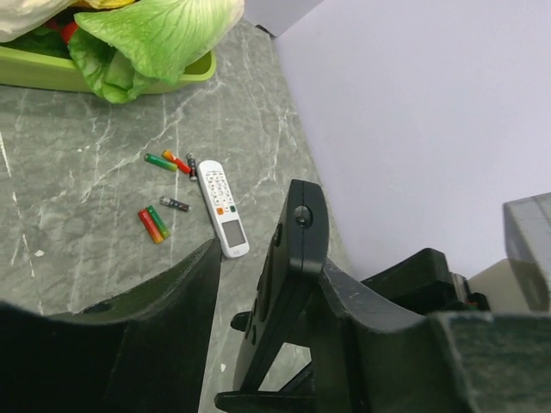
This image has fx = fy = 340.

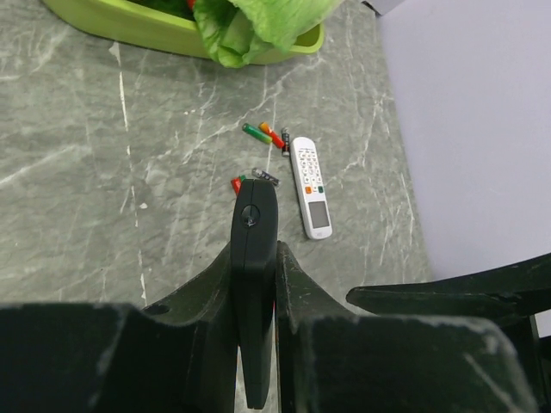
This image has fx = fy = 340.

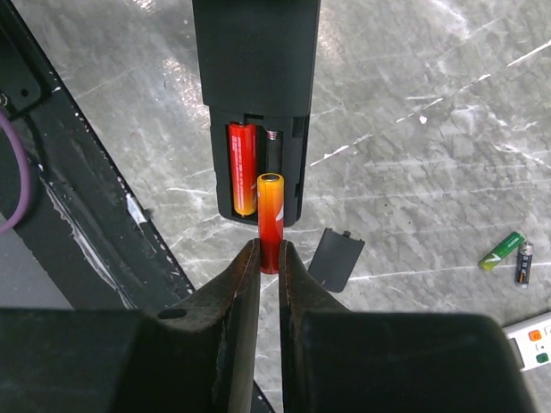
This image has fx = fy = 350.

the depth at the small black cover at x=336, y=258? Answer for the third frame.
12.8 inches
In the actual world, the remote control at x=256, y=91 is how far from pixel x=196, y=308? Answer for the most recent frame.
2.9 inches
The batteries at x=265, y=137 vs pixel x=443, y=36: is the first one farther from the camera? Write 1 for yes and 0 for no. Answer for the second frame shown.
0
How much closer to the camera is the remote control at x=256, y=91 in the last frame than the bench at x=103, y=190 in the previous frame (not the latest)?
7.5 inches
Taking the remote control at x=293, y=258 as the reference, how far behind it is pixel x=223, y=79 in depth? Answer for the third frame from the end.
20.7 inches
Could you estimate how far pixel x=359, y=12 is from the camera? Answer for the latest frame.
10.6 inches
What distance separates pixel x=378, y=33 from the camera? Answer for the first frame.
28.6 inches
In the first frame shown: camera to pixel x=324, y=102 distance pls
32.0 inches
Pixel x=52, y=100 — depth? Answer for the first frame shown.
14.3 inches
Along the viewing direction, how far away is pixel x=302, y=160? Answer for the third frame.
5.4 inches
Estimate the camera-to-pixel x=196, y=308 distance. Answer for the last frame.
3.1 inches
